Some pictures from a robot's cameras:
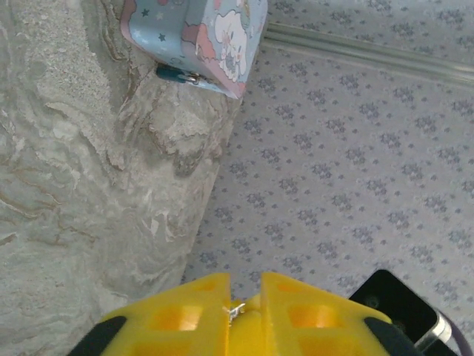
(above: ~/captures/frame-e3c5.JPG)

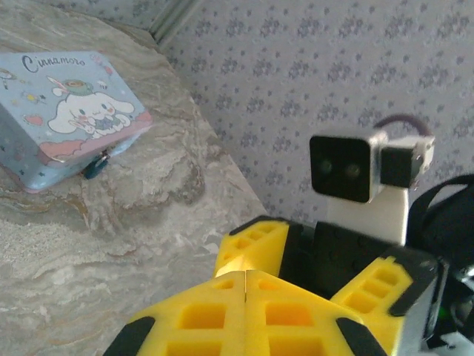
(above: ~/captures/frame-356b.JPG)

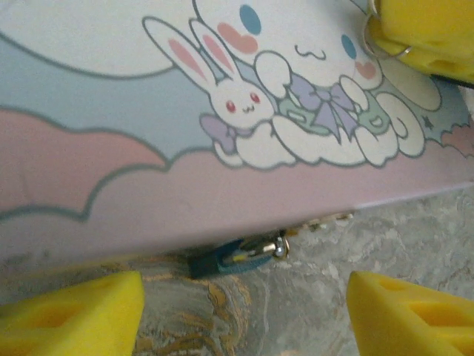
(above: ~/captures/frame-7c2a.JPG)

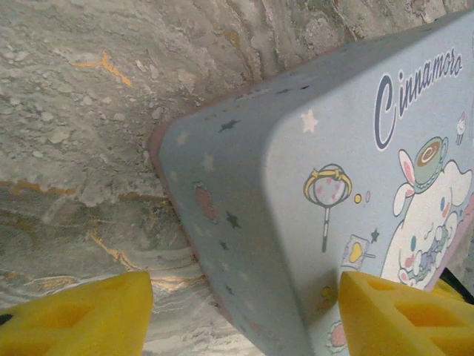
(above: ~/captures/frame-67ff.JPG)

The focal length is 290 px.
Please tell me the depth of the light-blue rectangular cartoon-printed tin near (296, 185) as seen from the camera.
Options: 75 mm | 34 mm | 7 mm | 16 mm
75 mm

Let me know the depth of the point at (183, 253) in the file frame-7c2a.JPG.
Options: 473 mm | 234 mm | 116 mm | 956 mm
116 mm

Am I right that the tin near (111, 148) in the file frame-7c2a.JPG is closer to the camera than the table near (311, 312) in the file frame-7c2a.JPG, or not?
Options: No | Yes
Yes

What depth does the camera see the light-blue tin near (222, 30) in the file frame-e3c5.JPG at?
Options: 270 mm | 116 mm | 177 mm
270 mm

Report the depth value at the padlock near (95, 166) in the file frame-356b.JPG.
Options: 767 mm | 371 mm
371 mm

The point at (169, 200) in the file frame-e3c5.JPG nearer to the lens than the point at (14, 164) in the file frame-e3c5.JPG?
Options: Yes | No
No

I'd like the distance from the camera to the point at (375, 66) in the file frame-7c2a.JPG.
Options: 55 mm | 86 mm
86 mm

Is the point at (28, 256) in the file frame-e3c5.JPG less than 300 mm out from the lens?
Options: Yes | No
Yes

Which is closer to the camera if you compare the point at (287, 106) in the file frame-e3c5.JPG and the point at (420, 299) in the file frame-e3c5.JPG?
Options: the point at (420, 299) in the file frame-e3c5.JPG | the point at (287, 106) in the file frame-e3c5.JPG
the point at (420, 299) in the file frame-e3c5.JPG

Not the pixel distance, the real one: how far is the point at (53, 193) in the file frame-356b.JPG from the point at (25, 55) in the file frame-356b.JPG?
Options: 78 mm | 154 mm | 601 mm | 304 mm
154 mm

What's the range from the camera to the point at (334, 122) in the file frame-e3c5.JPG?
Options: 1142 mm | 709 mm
709 mm

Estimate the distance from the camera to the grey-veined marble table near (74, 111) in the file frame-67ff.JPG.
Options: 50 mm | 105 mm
105 mm

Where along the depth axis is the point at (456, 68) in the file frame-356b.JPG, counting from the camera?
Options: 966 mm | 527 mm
527 mm

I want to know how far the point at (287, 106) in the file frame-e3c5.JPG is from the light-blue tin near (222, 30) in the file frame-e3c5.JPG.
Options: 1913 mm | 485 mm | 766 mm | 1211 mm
485 mm

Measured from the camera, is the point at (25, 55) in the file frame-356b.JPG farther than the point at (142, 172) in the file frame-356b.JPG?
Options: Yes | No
No

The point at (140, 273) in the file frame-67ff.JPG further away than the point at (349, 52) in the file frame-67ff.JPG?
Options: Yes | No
No

